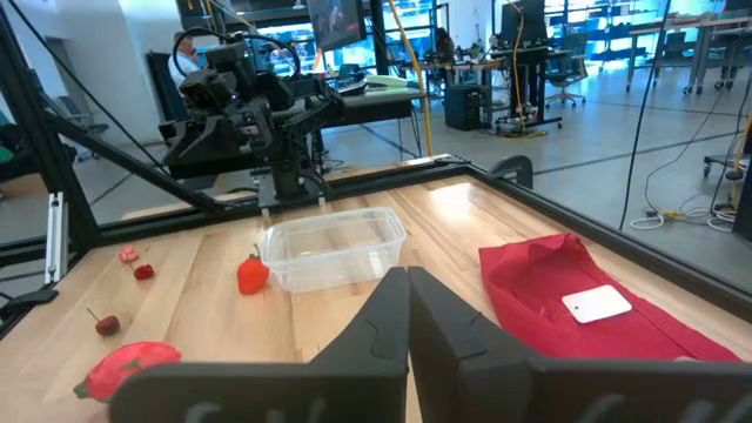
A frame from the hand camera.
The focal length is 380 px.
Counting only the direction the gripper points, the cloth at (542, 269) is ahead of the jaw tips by 25.0cm.
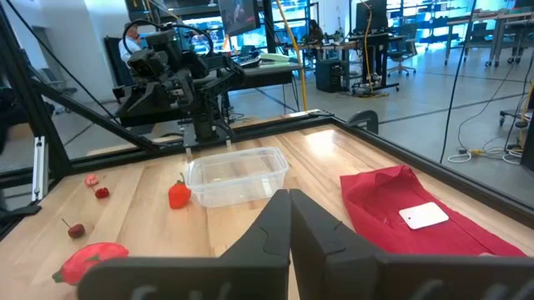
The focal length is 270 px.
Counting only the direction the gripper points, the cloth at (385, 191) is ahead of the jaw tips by 25.0cm.
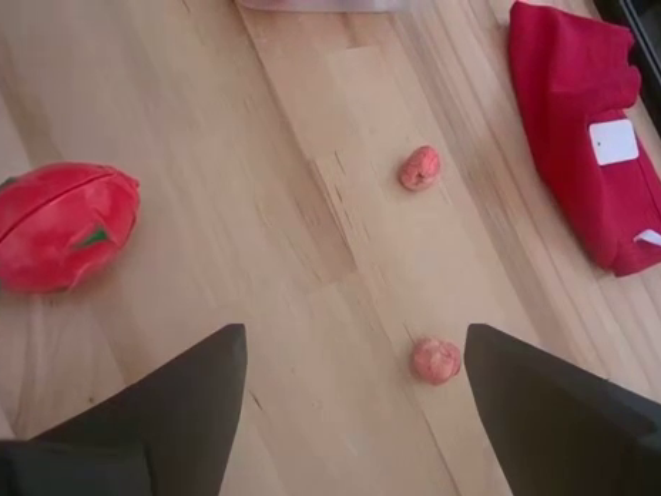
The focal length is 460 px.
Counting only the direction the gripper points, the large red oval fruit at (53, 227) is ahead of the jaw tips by 6.9cm.
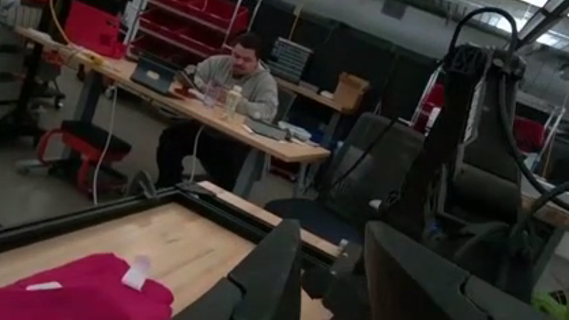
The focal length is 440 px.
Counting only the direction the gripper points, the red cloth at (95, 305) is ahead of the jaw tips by 19.9cm.
